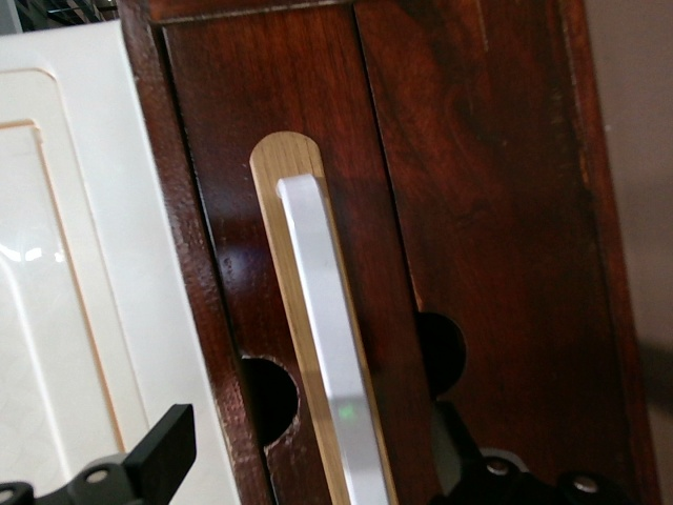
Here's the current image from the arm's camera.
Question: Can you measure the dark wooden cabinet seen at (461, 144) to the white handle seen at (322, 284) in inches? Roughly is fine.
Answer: I'd say 4 inches.

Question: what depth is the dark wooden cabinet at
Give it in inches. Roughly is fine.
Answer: Close to 7 inches.

